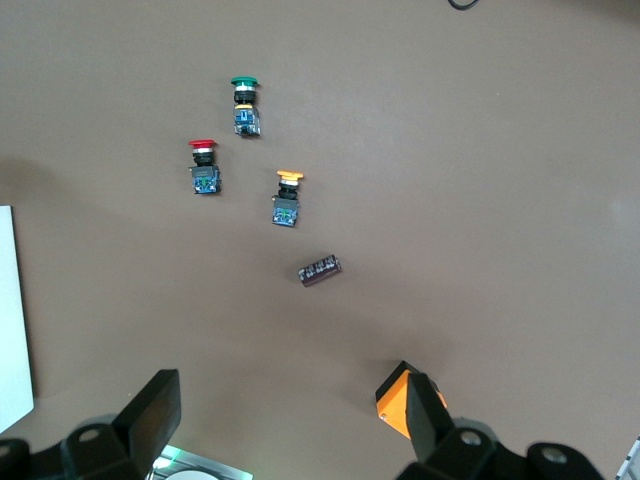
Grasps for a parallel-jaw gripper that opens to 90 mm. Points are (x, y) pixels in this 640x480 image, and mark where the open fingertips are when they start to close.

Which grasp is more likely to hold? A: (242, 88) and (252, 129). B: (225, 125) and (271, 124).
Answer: B

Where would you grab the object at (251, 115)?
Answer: [[230, 108], [263, 106]]

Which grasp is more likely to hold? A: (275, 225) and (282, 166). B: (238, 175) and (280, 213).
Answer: A

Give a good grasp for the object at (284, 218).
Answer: [[268, 195], [306, 200]]

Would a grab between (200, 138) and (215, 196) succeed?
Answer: Yes

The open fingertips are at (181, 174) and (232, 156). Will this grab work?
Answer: Yes

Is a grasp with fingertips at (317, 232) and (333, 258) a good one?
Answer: No

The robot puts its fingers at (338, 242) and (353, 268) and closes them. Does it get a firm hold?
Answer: No

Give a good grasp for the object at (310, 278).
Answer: [[312, 255], [326, 281]]

